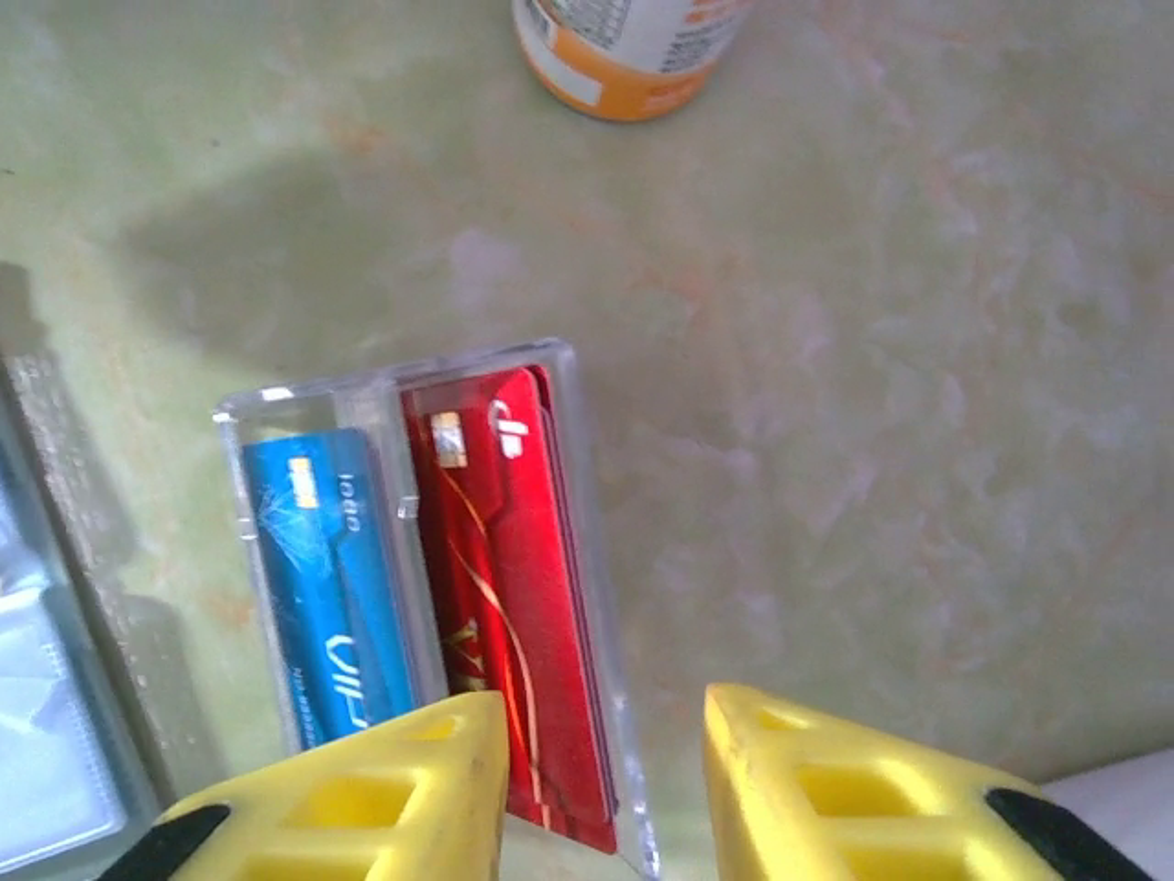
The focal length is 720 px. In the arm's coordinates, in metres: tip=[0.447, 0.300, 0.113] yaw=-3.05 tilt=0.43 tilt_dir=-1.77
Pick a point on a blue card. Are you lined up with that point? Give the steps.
Blue card: pixel (331, 569)
Going straight down, the gripper lands at: (578, 640)
Gap right in the image: about -0.049 m
Gap up in the image: about 0.011 m
Image right, in the arm's axes = (cos(yaw), sin(yaw)) = (cos(-3.05), sin(-3.05)) = (-0.996, -0.091)
Image up, in the arm's axes = (-sin(yaw), cos(yaw)) = (0.091, -0.996)
Move = gap right * image right + gap up * image up = -0.049 * (-0.996, -0.091) + 0.011 * (0.091, -0.996) = (0.050, -0.006) m
Target = tip + move = (0.447, 0.300) + (0.050, -0.006) = (0.497, 0.294) m
Length of the move = sqrt(0.050^2 + (-0.006)^2) = 0.050 m
Lined up (within 0.02 m)? 0.050 >= 0.02, so no
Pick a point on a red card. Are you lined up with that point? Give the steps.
Red card: pixel (514, 588)
Going straight down, the gripper lands at: (578, 640)
Gap right in the image: about -0.011 m
Gap up in the image: about 0.009 m
Image right, in the arm's axes = (cos(yaw), sin(yaw)) = (cos(-3.05), sin(-3.05)) = (-0.996, -0.091)
Image up, in the arm's axes = (-sin(yaw), cos(yaw)) = (0.091, -0.996)
Move = gap right * image right + gap up * image up = -0.011 * (-0.996, -0.091) + 0.009 * (0.091, -0.996) = (0.012, -0.008) m
Target = tip + move = (0.447, 0.300) + (0.012, -0.008) = (0.459, 0.292) m
Length of the move = sqrt(0.012^2 + (-0.008)^2) = 0.014 m
Lined up (within 0.02 m)? 0.014 < 0.02, so yes
